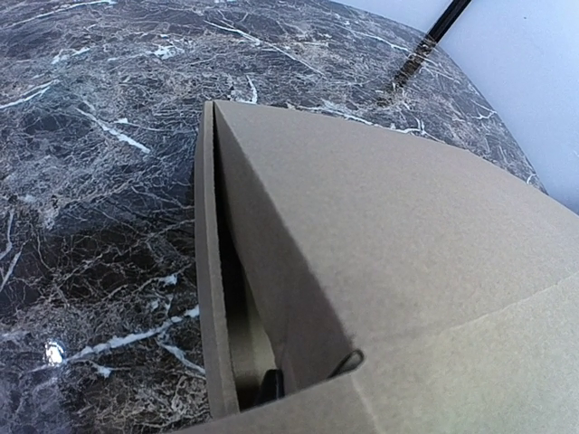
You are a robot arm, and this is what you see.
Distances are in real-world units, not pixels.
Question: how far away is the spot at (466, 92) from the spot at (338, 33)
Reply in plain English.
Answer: Best guess: 324 millimeters.

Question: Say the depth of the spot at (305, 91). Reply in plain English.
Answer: It's 322 millimeters away.

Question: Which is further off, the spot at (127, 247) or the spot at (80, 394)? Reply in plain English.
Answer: The spot at (127, 247) is further.

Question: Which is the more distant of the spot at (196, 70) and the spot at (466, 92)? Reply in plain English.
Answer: The spot at (466, 92) sits farther back.

